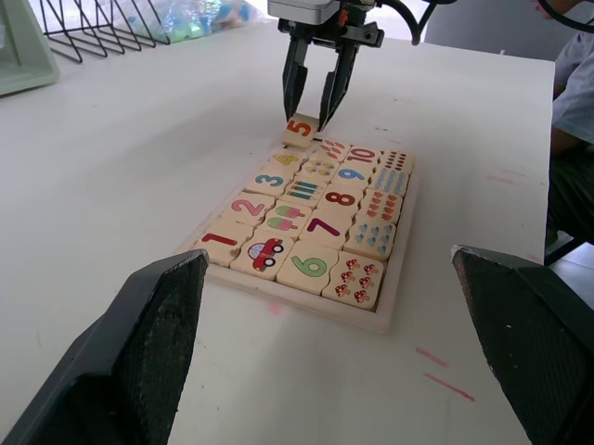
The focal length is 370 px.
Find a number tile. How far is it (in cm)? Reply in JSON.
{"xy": [310, 261], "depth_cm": 21.1}
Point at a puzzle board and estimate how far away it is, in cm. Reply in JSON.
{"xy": [300, 236], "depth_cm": 22.7}
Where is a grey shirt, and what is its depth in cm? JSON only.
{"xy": [574, 65], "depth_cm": 80.8}
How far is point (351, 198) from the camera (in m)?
0.26
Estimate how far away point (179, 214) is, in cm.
24.4
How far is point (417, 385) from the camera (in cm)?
15.9
